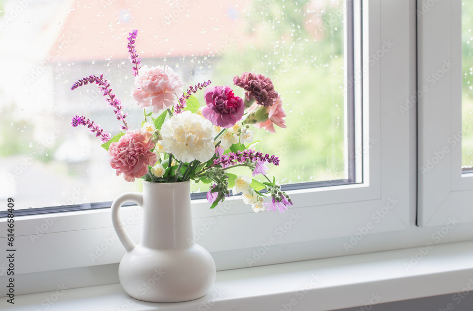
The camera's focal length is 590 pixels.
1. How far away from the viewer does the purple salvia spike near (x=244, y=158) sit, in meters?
0.916 meters
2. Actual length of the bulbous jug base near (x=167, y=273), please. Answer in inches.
6.0 inches
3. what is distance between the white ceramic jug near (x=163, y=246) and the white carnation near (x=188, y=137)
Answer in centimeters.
19.9 centimeters
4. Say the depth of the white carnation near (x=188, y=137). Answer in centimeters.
83.0 centimeters
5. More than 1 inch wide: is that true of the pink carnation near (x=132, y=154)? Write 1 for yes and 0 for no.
1
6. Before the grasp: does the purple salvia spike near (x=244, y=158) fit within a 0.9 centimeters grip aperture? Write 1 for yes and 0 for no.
0
